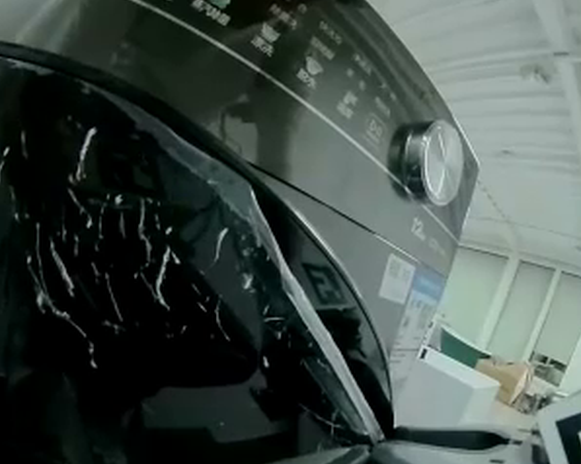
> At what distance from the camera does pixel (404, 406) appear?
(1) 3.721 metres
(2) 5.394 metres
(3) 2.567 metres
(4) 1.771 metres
(4) 1.771 metres
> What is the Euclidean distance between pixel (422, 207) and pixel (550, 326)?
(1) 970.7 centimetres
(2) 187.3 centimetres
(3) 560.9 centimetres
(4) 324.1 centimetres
(3) 560.9 centimetres
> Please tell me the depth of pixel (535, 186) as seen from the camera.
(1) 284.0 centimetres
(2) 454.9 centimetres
(1) 284.0 centimetres
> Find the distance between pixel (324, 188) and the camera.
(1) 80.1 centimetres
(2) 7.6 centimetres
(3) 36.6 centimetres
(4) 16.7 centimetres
(4) 16.7 centimetres
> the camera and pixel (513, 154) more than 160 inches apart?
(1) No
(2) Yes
(1) No
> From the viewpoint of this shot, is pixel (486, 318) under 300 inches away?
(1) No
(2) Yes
(2) Yes
